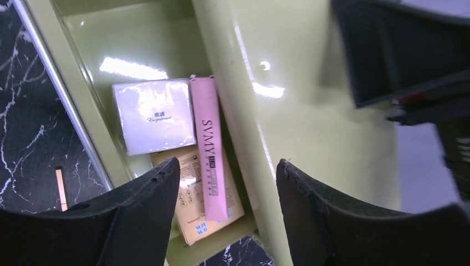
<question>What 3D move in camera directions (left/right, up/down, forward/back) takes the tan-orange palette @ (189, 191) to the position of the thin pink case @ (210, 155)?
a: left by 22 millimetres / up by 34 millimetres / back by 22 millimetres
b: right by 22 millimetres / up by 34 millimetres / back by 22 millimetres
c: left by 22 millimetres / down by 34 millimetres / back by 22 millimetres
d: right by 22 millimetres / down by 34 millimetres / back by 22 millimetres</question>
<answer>b</answer>
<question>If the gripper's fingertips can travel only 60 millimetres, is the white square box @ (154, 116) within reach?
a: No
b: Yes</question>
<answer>a</answer>
